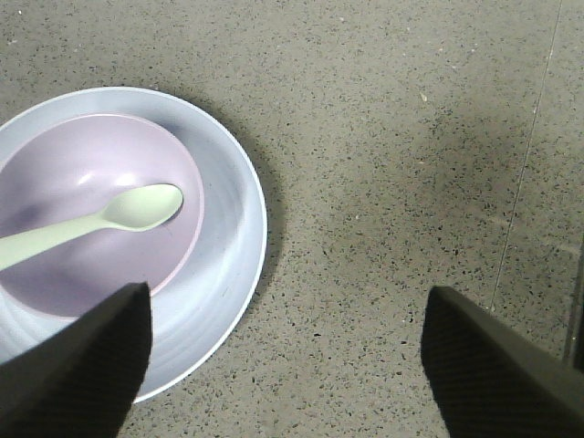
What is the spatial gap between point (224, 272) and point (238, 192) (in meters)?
0.06

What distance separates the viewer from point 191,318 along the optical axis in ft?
1.01

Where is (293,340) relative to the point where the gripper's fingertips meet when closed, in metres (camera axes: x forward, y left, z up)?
(0.193, -0.001, -0.065)

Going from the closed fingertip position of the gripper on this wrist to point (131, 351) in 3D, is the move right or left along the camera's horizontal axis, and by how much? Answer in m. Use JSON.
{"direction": "left", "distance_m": 0.035}

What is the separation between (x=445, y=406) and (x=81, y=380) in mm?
75

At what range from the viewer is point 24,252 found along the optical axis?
0.911ft

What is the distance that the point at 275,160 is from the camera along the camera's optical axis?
363 millimetres

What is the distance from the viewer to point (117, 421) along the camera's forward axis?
0.308 ft

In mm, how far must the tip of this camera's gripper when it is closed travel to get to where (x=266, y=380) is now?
204

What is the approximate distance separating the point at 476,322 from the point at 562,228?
299mm

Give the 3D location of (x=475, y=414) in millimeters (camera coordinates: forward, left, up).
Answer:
(88, -35, -41)

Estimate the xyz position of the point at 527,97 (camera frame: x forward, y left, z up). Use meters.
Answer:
(0.387, -0.200, 0.091)

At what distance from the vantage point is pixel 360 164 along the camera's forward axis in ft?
1.19

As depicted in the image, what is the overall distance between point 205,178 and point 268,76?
114 millimetres

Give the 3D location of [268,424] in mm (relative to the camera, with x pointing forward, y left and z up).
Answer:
(294, 15, -143)

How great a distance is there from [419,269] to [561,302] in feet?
0.33

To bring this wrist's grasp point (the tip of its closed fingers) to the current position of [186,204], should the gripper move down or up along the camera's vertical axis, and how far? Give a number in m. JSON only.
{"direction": "up", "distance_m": 0.029}

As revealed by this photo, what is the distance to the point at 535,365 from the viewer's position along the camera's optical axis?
8.2cm

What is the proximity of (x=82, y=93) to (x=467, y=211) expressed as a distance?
310 millimetres

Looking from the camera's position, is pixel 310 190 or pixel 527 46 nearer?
pixel 310 190

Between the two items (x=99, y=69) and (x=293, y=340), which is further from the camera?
(x=99, y=69)

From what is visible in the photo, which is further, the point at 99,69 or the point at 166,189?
the point at 99,69

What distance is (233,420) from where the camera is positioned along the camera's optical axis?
295 mm

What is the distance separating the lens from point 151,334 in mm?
109

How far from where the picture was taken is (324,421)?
295 millimetres

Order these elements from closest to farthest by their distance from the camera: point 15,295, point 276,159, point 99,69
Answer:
point 15,295 → point 276,159 → point 99,69

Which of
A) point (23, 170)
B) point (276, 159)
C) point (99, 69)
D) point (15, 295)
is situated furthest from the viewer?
point (99, 69)
